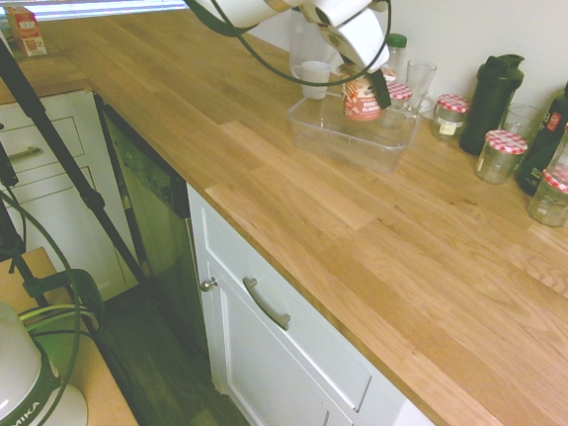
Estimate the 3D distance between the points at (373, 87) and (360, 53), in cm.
10.2
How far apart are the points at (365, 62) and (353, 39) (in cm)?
3.8
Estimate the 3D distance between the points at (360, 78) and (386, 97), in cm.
8.1
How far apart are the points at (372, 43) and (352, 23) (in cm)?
3.9
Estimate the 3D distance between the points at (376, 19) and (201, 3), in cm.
22.5
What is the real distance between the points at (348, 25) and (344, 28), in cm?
0.6
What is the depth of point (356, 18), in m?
0.517
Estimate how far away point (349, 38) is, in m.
0.520
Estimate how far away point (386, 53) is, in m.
0.540
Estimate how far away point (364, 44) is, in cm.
52.5
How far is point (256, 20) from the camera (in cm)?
48.7
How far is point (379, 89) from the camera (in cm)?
62.6
